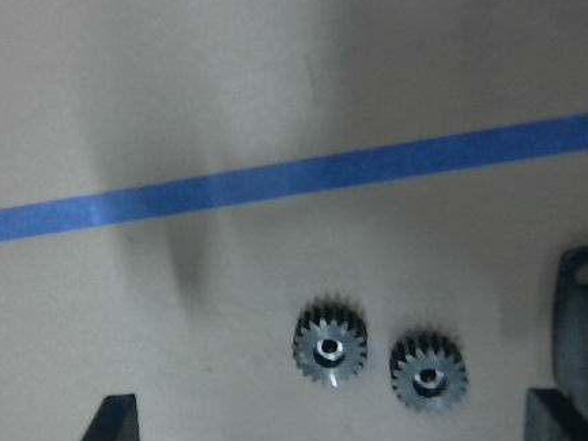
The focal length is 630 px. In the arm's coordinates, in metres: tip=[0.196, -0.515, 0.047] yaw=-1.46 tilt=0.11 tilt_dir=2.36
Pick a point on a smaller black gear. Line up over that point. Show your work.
Smaller black gear: at (428, 368)
Spot straight below the gripper: (329, 337)
Offset right in the picture ~ 0.031 m
Offset up in the picture ~ -0.010 m
Picture right, in the arm's axes = (cos(yaw), sin(yaw)) = (cos(-1.46), sin(-1.46)) = (0.111, -0.994)
Picture up, in the arm's axes = (-sin(yaw), cos(yaw)) = (0.994, 0.111)
Move = offset right * picture right + offset up * picture up = 0.031 * (0.111, -0.994) + (-0.010) * (0.994, 0.111) = (-0.006, -0.032) m
Target = tip + move = (0.196, -0.515) + (-0.006, -0.032) = (0.190, -0.547) m
Distance to move = sqrt((-0.006)**2 + (-0.032)**2) = 0.033 m
Lined up already (within 0.02 m)? 0.033 >= 0.02, so no
